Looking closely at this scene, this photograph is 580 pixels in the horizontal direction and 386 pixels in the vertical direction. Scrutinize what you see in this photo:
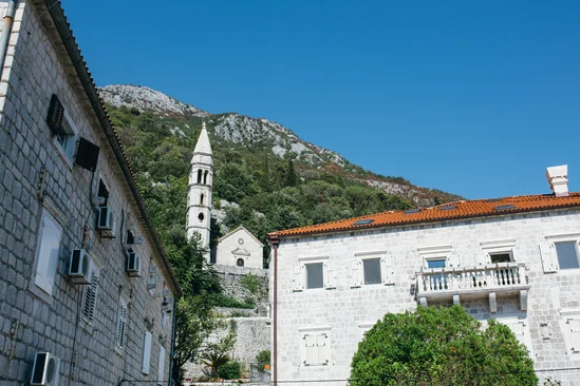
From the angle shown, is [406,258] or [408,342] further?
[406,258]

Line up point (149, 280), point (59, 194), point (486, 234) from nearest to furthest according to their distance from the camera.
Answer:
point (59, 194) → point (149, 280) → point (486, 234)

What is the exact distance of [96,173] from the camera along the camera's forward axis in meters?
12.7

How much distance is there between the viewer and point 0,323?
7757mm

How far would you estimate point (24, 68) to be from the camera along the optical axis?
28.1 ft

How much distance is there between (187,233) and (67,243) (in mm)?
62690

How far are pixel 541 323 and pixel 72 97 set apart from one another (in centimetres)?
1873

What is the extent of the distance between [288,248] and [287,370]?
545 centimetres

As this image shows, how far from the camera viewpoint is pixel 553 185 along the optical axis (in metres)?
26.4

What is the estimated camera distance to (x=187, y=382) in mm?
30840

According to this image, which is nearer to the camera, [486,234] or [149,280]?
[149,280]

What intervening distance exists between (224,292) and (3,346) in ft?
174

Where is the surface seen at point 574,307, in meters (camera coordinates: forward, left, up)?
(21.56, -10.73, -4.33)

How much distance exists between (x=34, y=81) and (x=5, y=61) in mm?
790

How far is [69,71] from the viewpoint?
10.4 meters

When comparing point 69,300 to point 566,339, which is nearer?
point 69,300

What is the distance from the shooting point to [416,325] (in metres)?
20.6

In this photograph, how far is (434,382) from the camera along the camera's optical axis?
1680cm

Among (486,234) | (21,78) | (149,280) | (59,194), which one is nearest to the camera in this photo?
(21,78)

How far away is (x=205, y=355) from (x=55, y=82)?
29.2 m

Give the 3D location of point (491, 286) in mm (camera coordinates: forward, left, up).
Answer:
(21930, -7767, -3601)

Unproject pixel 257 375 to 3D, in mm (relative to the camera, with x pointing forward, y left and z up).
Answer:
(38523, 2233, -12478)

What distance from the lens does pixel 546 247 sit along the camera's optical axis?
22748 mm
